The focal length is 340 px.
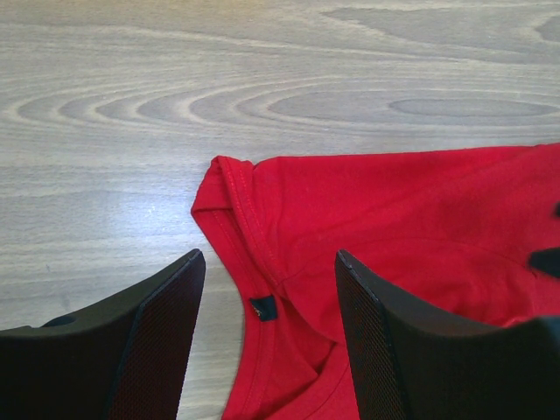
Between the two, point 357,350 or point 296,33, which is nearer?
point 357,350

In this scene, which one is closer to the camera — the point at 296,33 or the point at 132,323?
the point at 132,323

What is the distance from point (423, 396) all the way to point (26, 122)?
0.276 meters

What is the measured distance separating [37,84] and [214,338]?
8.34 inches

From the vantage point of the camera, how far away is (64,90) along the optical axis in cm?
23.3

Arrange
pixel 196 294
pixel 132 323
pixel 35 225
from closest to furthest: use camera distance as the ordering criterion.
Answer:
pixel 132 323 < pixel 196 294 < pixel 35 225

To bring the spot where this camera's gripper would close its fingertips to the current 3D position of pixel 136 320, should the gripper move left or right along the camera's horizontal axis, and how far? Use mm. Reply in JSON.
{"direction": "left", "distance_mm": 28}

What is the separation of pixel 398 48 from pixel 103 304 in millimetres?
279

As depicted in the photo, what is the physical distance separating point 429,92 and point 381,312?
247 mm

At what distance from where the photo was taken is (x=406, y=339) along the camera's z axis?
6.4 cm

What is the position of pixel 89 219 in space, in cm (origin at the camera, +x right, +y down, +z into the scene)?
(-13.0, 0.3, 23.0)

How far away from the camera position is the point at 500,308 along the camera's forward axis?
0.262 meters

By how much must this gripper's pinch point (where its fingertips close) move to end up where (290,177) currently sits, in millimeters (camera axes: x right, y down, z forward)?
(13, -45, 94)

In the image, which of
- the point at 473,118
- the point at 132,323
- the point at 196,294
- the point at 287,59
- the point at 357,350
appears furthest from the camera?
the point at 473,118

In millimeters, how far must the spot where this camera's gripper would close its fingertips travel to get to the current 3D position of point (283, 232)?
92

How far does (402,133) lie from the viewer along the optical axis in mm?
268

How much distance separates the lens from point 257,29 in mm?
256

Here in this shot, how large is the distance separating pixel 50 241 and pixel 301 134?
7.41 inches

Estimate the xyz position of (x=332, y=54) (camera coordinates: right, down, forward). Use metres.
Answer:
(0.039, -0.123, 0.264)

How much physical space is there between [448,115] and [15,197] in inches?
12.70

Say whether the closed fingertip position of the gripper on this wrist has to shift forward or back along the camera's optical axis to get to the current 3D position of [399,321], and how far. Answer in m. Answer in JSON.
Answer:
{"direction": "back", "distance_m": 0.076}

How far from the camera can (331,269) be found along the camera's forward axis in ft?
0.793

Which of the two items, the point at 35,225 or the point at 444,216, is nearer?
the point at 35,225

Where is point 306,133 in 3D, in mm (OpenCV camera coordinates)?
(18, -60, 256)

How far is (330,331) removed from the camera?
238mm

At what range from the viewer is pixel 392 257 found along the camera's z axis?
253 mm

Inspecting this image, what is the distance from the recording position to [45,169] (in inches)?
8.97
